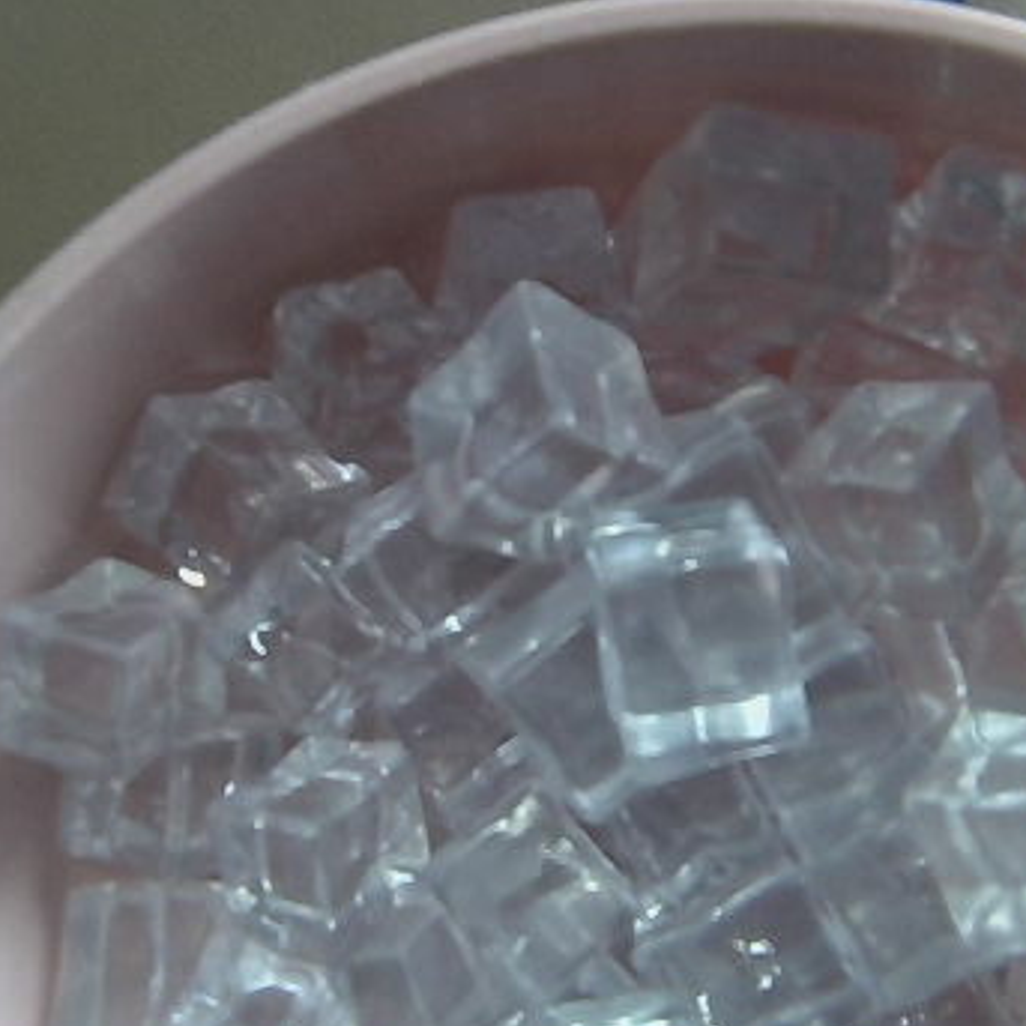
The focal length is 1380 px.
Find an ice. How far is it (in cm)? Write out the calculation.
Location: (222, 474)
Edge pixels: (145, 407), (285, 538)
Apparent size = sqrt((285 - 145)**2 + (538 - 407)**2) = 192 px
Actual size ~ 2.5 cm
Depth = focal length * actual size / apparent size = 1380 * 2.5 / 192 = 18.0 cm
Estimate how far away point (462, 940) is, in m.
0.182
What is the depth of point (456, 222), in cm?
17.9
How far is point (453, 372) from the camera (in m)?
0.166
